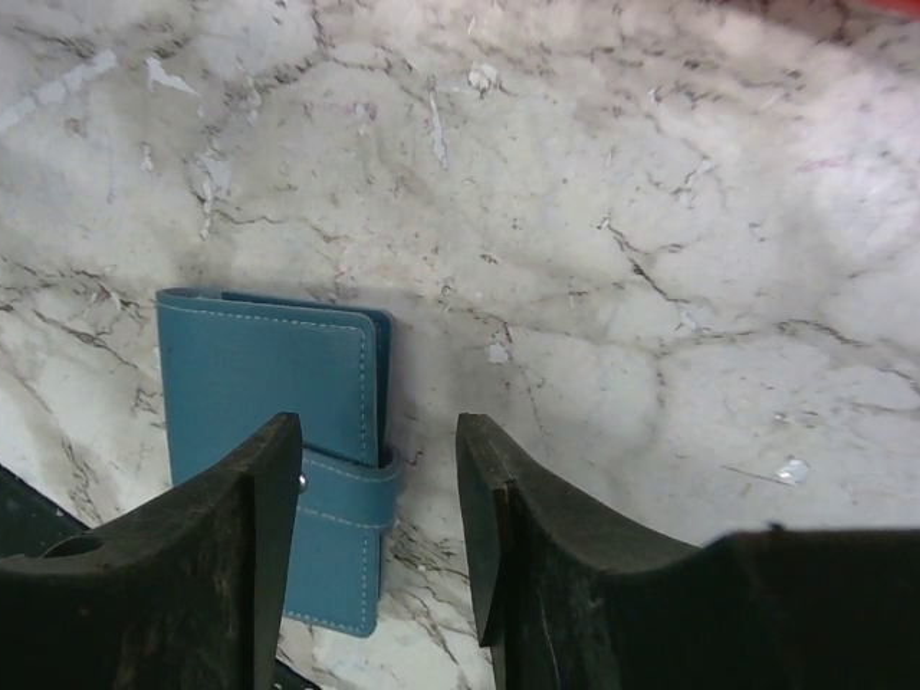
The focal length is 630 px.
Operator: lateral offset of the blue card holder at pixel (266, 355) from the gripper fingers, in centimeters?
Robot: 3 centimeters left
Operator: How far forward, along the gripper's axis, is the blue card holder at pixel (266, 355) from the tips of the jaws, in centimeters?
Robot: 3 centimeters
